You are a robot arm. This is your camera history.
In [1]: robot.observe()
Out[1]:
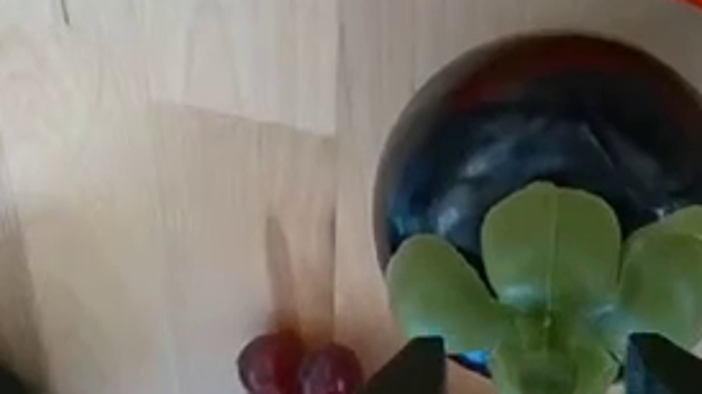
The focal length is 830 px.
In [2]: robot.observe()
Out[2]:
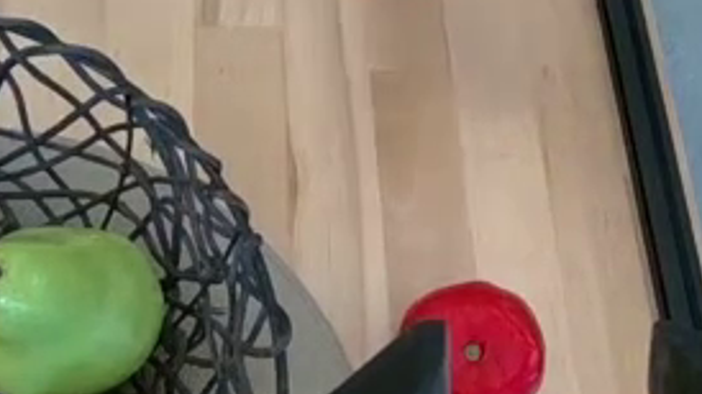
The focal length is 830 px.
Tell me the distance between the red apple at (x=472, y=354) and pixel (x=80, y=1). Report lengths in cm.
Best guess: 28.6 cm.

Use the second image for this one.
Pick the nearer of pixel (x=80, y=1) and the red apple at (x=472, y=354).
The nearer one is the red apple at (x=472, y=354).

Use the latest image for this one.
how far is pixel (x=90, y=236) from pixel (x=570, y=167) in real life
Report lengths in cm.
It's about 26.3 cm.

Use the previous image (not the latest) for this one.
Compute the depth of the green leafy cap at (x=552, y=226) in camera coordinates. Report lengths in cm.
11.2 cm, roughly.

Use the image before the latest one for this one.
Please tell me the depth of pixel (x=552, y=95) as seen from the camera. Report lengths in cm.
Looks like 12.5 cm.

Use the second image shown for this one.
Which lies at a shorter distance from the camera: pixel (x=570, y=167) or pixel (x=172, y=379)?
Pixel (x=172, y=379), it seems.

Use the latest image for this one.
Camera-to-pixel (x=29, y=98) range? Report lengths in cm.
44.1 cm, roughly.

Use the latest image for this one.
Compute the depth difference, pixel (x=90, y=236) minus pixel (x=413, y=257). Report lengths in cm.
I'd say -9.4 cm.

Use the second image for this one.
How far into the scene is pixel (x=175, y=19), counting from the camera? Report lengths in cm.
The depth is 47.5 cm.

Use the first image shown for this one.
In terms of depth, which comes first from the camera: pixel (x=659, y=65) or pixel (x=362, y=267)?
The nearer one is pixel (x=659, y=65).

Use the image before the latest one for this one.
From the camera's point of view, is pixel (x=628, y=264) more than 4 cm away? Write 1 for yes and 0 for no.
1

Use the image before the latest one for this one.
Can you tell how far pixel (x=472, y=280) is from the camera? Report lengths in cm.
Looks like 11.8 cm.

